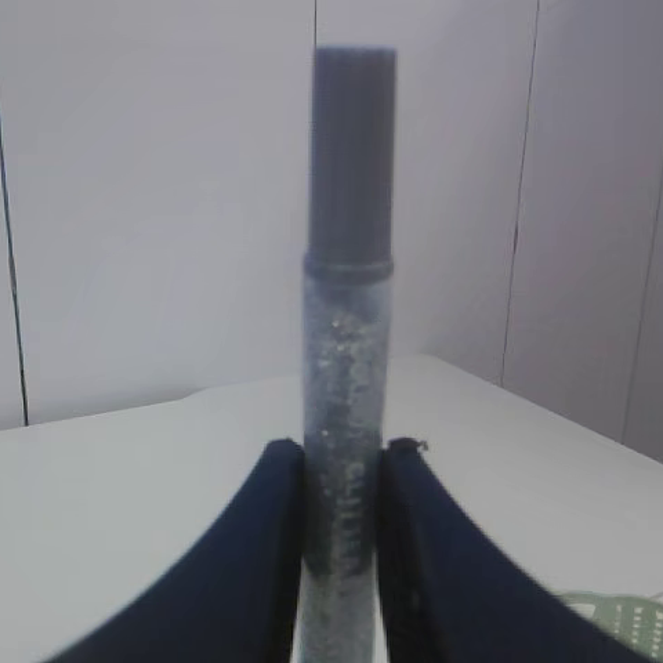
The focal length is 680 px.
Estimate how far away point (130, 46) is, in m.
0.81
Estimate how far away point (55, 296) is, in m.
0.84
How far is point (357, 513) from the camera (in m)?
0.11
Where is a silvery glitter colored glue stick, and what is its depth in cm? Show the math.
Position in the image: (348, 276)
Opposite edges: (302, 353), (387, 357)
Span in the image = sqrt((387 - 302)^2 + (357 - 353)^2) = 85 px
True span: about 1.3 cm
Depth = focal length * true span / span in the image = 680 * 1.3 / 85 = 10.4 cm
